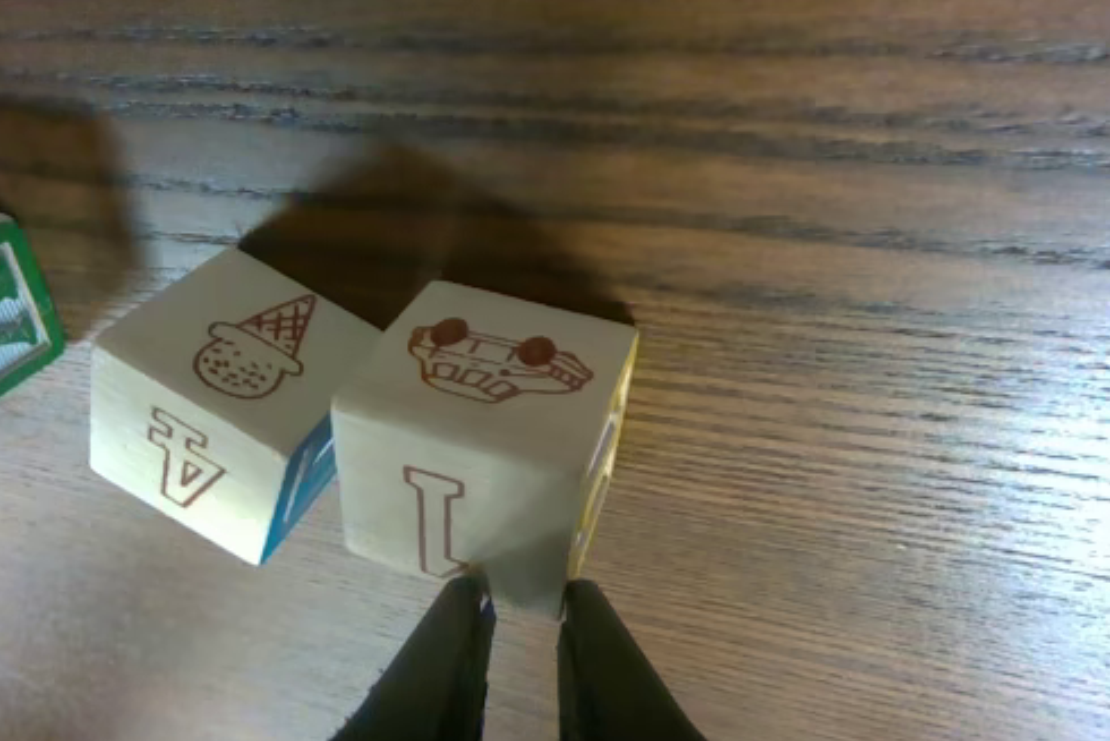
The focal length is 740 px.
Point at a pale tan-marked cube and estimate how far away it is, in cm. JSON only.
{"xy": [483, 402], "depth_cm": 8.5}
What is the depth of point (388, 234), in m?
0.107
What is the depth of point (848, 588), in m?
0.113
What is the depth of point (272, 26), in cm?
9.6
